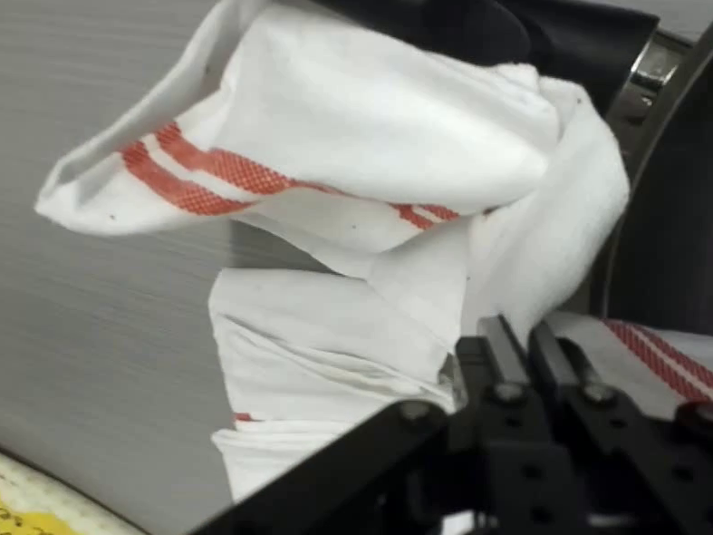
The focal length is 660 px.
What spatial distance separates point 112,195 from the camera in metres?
0.235

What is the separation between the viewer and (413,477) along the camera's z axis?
0.110 metres

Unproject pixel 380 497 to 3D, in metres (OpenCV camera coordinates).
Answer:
(0.004, 0.035, 0.101)

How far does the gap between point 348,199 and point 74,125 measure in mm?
246

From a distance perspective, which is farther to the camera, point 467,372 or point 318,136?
point 318,136

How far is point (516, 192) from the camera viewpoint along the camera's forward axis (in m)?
0.184

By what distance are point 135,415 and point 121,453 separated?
0.141 ft

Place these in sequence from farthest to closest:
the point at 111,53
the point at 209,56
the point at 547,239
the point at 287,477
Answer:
the point at 111,53
the point at 209,56
the point at 547,239
the point at 287,477

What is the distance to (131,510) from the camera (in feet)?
1.668

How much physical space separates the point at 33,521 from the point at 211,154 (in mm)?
481

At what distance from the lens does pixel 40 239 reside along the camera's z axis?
45.9 cm

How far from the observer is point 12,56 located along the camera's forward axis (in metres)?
0.417

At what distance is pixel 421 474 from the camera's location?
0.113 metres

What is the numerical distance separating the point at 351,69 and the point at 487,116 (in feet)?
0.153

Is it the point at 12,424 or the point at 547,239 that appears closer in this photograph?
the point at 547,239

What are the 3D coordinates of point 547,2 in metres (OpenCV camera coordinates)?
(0.059, -0.081, 0.203)

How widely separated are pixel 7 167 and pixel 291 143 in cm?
32.2

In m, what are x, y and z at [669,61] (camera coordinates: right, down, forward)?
(0.101, -0.066, 0.211)

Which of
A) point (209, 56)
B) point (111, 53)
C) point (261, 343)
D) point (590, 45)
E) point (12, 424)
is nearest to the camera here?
point (590, 45)

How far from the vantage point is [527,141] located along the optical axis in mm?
183

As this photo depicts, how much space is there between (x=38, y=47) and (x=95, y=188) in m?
0.216

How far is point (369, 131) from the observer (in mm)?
199

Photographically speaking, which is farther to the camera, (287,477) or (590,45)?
(590,45)
